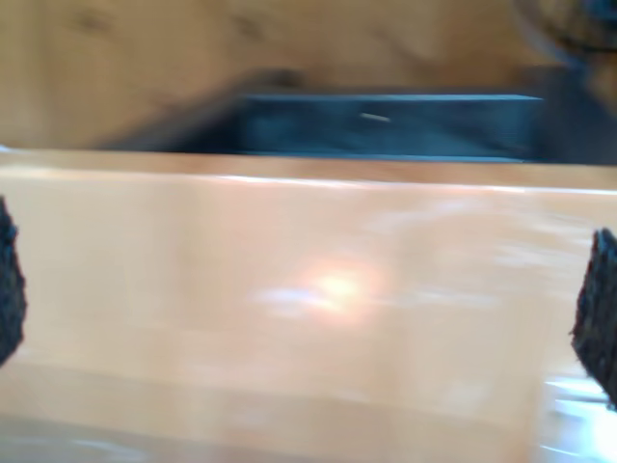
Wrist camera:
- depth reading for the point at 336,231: 33.3 cm.
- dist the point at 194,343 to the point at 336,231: 12.5 cm.
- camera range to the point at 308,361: 36.8 cm.
